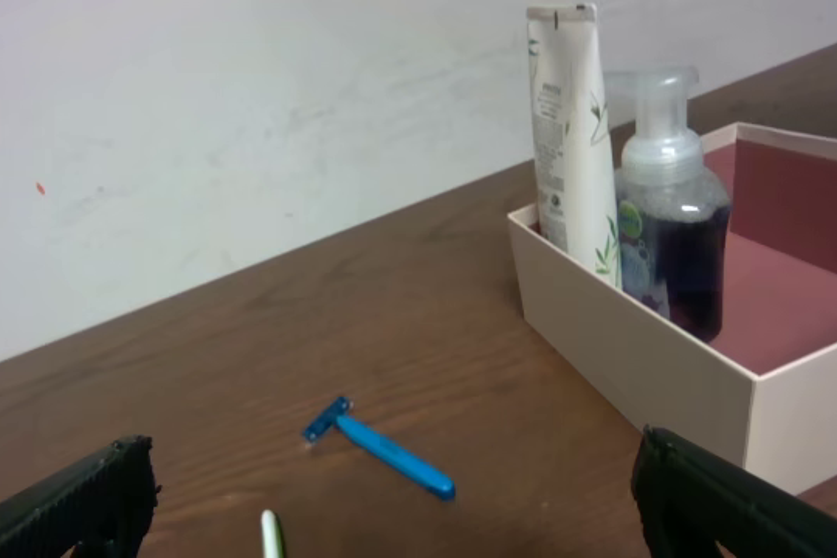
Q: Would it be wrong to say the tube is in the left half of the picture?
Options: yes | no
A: yes
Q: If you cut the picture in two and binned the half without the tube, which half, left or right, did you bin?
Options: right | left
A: left
